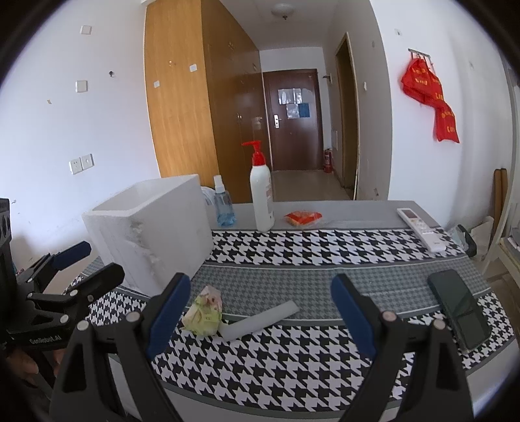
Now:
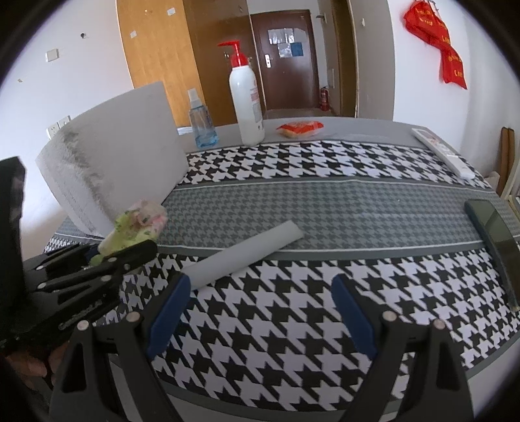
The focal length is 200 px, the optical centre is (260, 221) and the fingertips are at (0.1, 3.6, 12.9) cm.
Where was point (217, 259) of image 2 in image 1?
[243, 323]
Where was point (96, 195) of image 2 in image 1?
[152, 269]
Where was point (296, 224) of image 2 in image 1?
[295, 302]
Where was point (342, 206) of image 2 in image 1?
[327, 289]
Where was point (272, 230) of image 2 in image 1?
[279, 306]
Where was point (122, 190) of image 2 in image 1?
[169, 265]
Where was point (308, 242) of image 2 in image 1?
[302, 314]
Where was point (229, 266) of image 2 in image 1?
[251, 328]
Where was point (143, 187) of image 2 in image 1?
[183, 264]
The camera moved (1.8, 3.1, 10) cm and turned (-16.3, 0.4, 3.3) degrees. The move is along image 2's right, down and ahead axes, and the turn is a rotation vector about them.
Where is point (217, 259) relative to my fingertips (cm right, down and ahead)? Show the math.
Same point in image 1: (243, 323)
Lens distortion: small
Corrected for the turn = (243, 323) rotated by (16.3, -0.4, -3.3) degrees = (247, 260)
Shift in x = 247 − 217 = 30 px
Pixels from centre = 247 − 260 = -13 px
Depth = (focal length × move right − pixels from centre × move ahead) ÷ shift = (200 × 1.8 − (-13) × 10) ÷ 30 = (360 − (-130)) ÷ 30 = 490 ÷ 30 = 16.3 cm
Right of the camera = (x − centre x) × depth ÷ focal length = (217 − 260) × 16.3 ÷ 200 = -3.5 cm
Down from the camera = (y − centre y) × depth ÷ focal length = (259 − 221) × 16.3 ÷ 200 = 3.1 cm
From the fingertips = (right, down, depth) − fingertips = (-3.5, 3.1, 16.3) − (0.1, 3.6, 12.9) = (-3.6, -0.5, 3.4) cm
If I closed now, would that point be between the fingertips? no
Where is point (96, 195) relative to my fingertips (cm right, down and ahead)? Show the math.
Same point in image 1: (152, 269)
Lens distortion: too large to triangulate
Depth ≈ 15.2 cm
Right of the camera ≈ -16.8 cm
Down from the camera ≈ -2.6 cm
From the fingertips = (right, down, depth) − fingertips = (-16.8, -2.6, 15.2) − (0.1, 3.6, 12.9) = (-16.9, -6.2, 2.3) cm
If I closed now, would that point be between the fingertips? no
